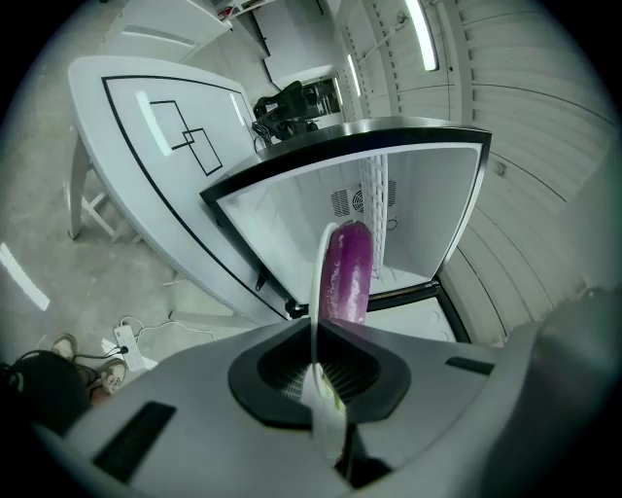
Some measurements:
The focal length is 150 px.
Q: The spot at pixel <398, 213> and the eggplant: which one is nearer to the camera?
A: the eggplant
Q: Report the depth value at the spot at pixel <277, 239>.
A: around 35.6cm
